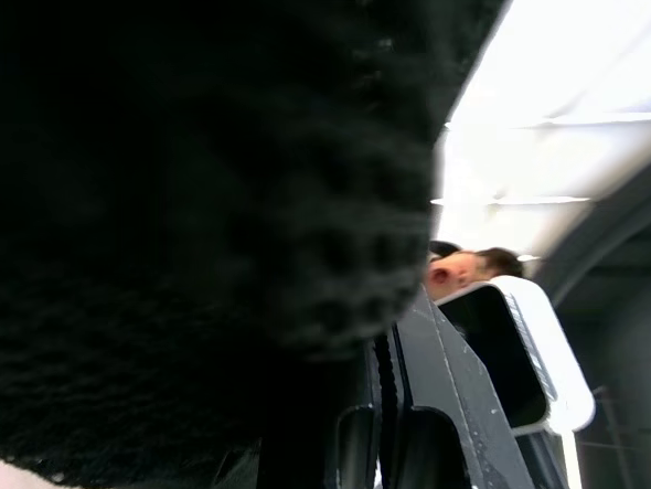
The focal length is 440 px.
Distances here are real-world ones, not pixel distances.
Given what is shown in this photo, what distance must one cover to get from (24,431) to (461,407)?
7.0 centimetres

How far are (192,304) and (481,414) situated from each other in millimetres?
44

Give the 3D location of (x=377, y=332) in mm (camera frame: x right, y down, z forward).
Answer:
(8, 14, 69)

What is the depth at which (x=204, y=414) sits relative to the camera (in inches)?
3.03

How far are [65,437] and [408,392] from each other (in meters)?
0.058

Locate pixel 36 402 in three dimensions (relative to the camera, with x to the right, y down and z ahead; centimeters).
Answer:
(-4.5, 2.5, 6.7)

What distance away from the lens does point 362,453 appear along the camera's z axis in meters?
0.062

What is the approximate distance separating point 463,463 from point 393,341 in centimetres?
1.9

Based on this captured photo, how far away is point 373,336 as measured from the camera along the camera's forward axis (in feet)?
0.226

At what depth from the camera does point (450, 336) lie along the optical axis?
0.241 ft

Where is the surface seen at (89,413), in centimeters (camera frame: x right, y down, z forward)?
(-3.9, 2.8, 7.1)

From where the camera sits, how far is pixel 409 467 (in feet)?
0.209

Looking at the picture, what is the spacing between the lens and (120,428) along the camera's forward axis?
0.244 ft

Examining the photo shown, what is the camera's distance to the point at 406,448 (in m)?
0.063

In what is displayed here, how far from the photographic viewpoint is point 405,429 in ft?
0.204

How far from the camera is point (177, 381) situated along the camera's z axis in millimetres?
70

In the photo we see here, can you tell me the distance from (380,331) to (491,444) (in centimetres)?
2.2
